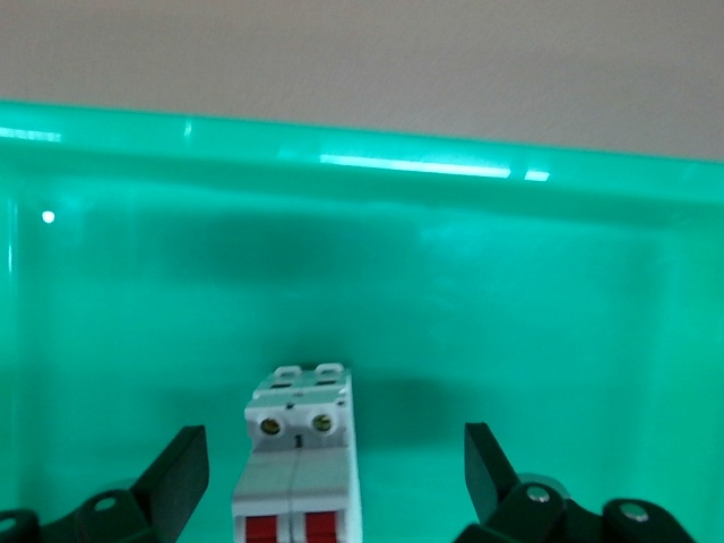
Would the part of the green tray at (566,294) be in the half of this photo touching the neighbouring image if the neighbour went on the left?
no
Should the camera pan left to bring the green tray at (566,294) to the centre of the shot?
no
